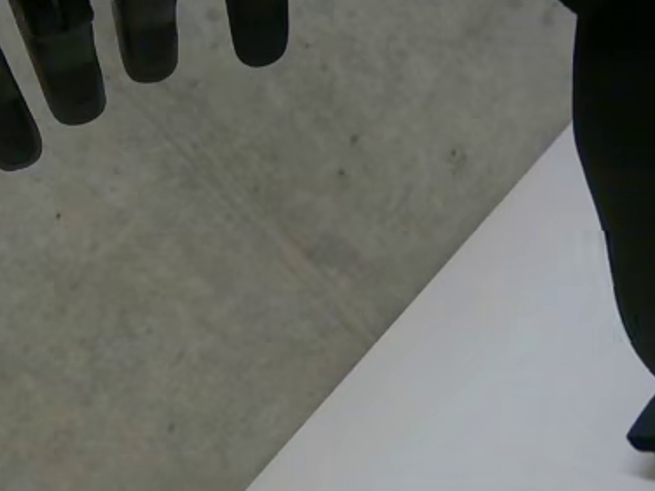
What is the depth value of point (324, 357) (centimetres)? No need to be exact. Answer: 71
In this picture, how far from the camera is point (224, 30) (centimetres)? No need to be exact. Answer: 70
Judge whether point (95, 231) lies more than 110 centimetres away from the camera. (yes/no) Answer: No
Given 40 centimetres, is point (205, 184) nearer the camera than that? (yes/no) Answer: No
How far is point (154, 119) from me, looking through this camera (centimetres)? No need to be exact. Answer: 67
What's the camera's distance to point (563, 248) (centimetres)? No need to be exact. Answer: 63
